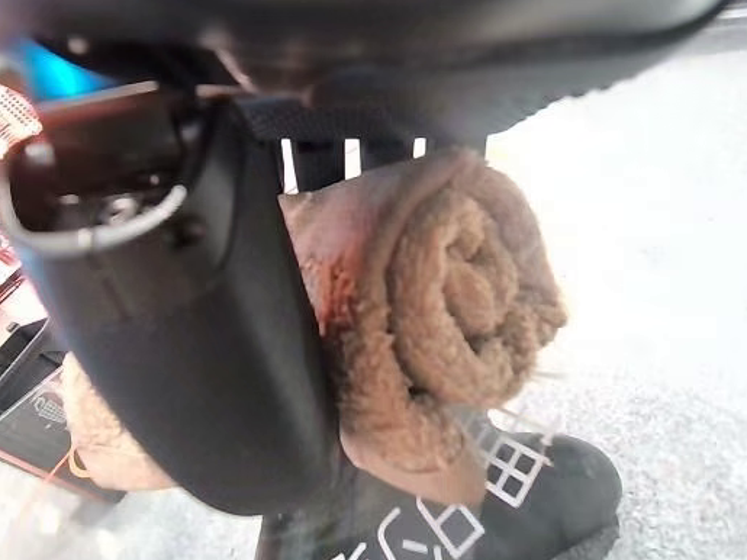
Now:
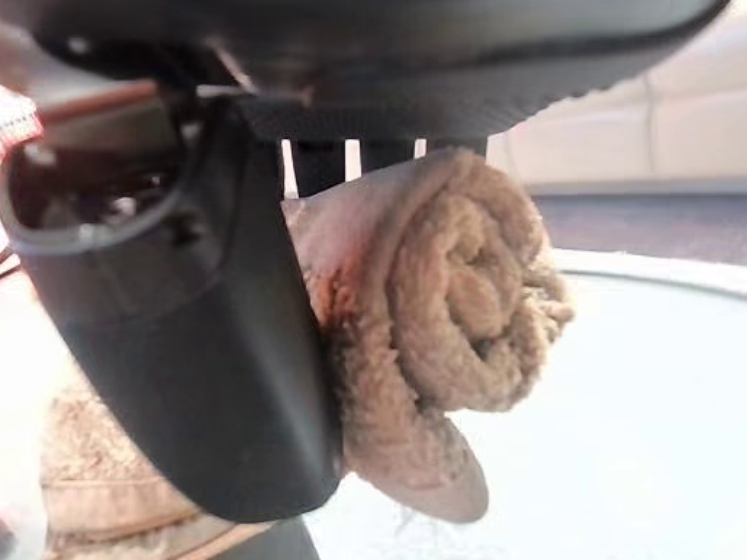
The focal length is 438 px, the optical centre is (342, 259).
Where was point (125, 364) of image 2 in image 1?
on the gripper
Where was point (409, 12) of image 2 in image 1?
on the gripper
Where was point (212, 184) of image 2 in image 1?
on the gripper
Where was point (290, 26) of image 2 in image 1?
on the gripper
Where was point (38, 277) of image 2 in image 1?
on the gripper
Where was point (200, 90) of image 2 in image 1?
on the gripper
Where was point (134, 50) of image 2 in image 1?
on the gripper
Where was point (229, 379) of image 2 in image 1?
on the gripper
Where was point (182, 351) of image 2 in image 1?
on the gripper
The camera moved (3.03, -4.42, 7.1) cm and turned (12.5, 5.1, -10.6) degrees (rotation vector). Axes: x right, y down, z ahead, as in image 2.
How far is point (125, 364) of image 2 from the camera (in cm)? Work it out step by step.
Match in image 1: it moves with the camera, so can't triangulate
Depth by eye ≈ 7.0 cm
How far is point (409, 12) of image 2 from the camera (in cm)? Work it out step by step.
Match in image 1: it moves with the camera, so can't triangulate
Depth by eye ≈ 5.1 cm
